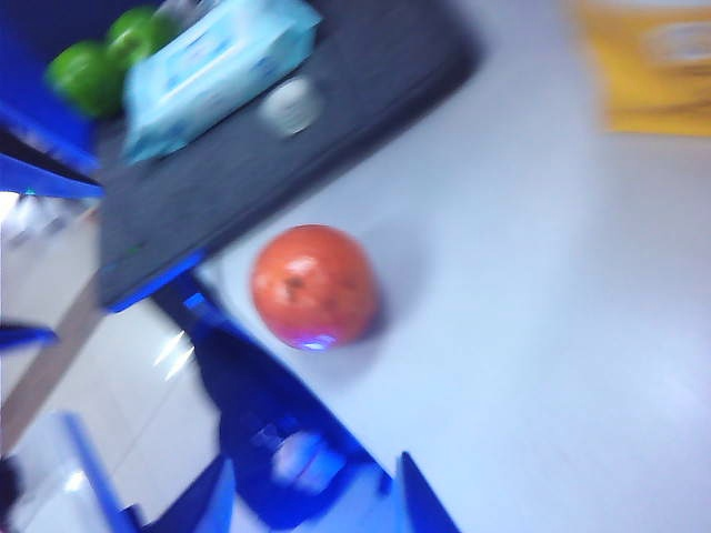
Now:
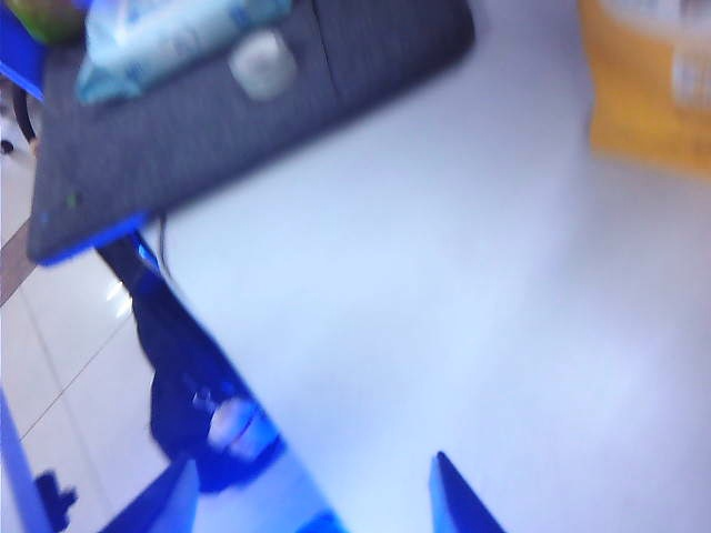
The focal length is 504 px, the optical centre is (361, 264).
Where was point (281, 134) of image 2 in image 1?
[315, 162]
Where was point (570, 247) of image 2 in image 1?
[598, 224]
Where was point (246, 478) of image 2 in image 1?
[317, 514]
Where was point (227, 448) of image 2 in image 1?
[292, 483]
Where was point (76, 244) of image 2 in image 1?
[144, 287]
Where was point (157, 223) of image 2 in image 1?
[215, 260]
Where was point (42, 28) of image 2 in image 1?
[93, 104]
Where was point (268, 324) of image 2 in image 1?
hidden
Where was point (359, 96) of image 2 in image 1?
[382, 117]
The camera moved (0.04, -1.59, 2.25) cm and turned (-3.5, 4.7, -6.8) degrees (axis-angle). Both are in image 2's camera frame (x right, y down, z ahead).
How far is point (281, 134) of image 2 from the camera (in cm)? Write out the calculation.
In image 1: (315, 162)
Lens distortion: small
With the camera's turn undone = (315, 162) rotated by (3.5, -4.7, 6.8) degrees = (287, 121)
Shift in y = 121 - 134 = -13 px
Pixels from centre = 121 - 264 = -143 px
Depth = (focal length * move down - pixels from centre * move ahead) / shift = (504 * (-1.59) - (-143) * 2.25) / (-13) = (-801.36 - (-321.75)) / (-13) = -479.61 / (-13) = 36.9 cm
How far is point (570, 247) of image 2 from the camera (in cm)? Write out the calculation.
In image 1: (598, 224)
Lens distortion: small
With the camera's turn undone = (598, 224) rotated by (3.5, -4.7, 6.8) degrees = (555, 220)
Shift in y = 220 - 247 = -27 px
Pixels from centre = 220 - 264 = -44 px
Depth = (focal length * move down - pixels from centre * move ahead) / shift = (504 * (-1.59) - (-44) * 2.25) / (-27) = (-801.36 - (-99)) / (-27) = -702.36 / (-27) = 26.0 cm
